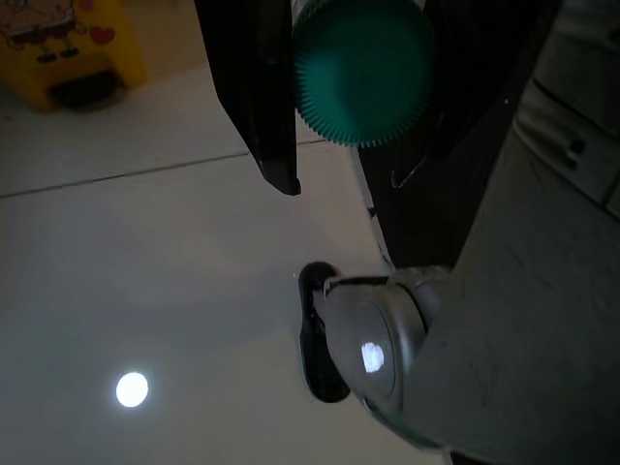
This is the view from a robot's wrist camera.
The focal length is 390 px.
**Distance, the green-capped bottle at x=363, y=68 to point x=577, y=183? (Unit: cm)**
4.1

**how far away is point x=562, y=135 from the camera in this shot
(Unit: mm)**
60

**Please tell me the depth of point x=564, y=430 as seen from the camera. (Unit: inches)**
3.2

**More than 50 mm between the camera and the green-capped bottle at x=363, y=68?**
Yes

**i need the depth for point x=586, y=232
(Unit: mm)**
63

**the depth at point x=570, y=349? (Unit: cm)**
7.3

